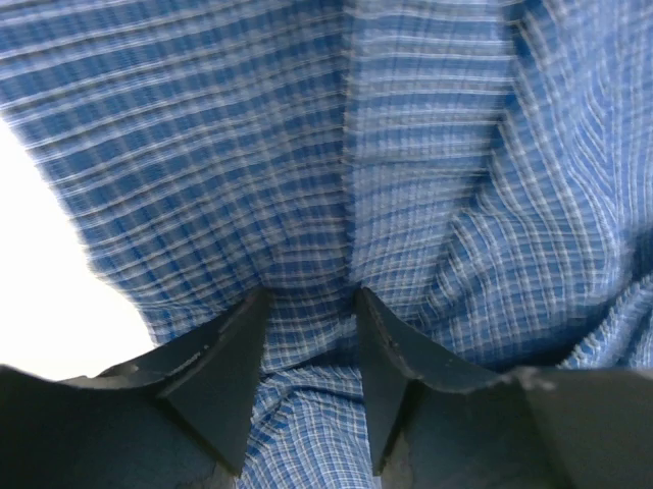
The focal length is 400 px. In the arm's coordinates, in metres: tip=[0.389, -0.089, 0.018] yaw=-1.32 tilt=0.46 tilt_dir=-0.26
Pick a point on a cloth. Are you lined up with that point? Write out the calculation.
Cloth: pixel (407, 153)
Where the gripper would land: (310, 295)
Error right in the picture ≈ 0.030 m
Error up in the picture ≈ 0.053 m
Picture right, in the arm's axes = (cos(yaw), sin(yaw)) = (cos(-1.32), sin(-1.32)) = (0.248, -0.969)
Picture up, in the arm's axes = (-sin(yaw), cos(yaw)) = (0.969, 0.248)
Move = error right × picture right + error up × picture up = 0.030 × (0.248, -0.969) + 0.053 × (0.969, 0.248) = (0.059, -0.016) m
Target = tip + move = (0.389, -0.089) + (0.059, -0.016) = (0.448, -0.105) m
Distance to move = √(0.059² + (-0.016)²) = 0.061 m
Lined up (within 0.02 m)? 0.061 ≥ 0.02, so no
